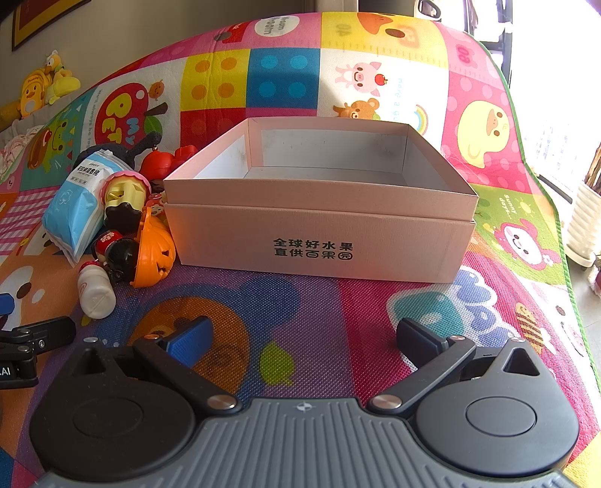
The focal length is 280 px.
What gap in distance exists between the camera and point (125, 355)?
0.248 ft

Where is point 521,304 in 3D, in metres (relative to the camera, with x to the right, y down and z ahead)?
(0.174, 0.041, 0.170)

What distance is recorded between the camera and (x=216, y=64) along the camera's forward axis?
323 mm

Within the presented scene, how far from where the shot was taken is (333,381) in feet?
0.424

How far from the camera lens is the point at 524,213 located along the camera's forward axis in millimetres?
345

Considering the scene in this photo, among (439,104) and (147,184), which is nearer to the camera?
(147,184)

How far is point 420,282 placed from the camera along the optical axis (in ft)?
0.588

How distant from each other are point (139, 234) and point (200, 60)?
0.311m

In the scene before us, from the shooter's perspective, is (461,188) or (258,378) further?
(461,188)

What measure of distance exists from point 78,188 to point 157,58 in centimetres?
29.1

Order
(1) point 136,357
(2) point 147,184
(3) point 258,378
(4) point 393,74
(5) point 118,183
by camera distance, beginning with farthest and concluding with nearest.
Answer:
(4) point 393,74, (2) point 147,184, (5) point 118,183, (3) point 258,378, (1) point 136,357

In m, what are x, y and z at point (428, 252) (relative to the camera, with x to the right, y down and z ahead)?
(0.079, 0.000, 0.164)

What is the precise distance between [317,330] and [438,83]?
0.401 meters

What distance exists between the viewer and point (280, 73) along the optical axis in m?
0.329

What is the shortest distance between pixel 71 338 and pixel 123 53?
136.3 centimetres

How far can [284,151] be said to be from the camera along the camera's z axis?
1.078 ft

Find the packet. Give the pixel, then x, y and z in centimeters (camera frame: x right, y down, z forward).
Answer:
(75, 210), at (-21.0, -3.9, 19.3)

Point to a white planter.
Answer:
(586,225)

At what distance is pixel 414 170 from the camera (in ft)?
0.897
